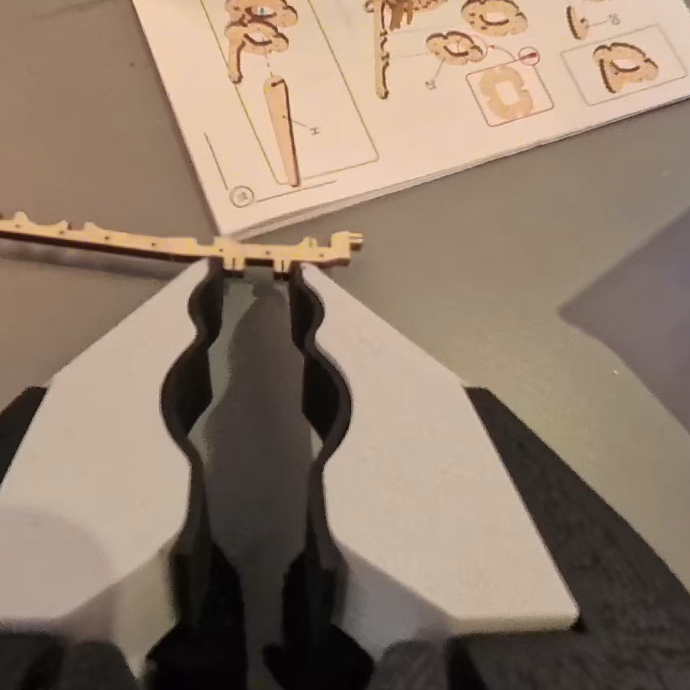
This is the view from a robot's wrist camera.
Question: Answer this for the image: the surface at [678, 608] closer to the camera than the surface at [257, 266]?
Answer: Yes

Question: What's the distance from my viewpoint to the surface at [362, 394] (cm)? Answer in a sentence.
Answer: Judging by eye, the surface at [362, 394] is 9.4 centimetres from the camera.

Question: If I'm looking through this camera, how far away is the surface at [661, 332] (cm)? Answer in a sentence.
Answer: In camera coordinates, the surface at [661, 332] has a depth of 18.0 centimetres.

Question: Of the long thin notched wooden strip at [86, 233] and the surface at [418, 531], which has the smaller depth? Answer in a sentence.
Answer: Of the long thin notched wooden strip at [86, 233] and the surface at [418, 531], the camera is closer to the surface at [418, 531].

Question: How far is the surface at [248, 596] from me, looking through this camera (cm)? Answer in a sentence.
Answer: The camera is separated from the surface at [248, 596] by 14.2 centimetres.

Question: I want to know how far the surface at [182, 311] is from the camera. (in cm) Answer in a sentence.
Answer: Measured from the camera, the surface at [182, 311] is 10.9 centimetres away.

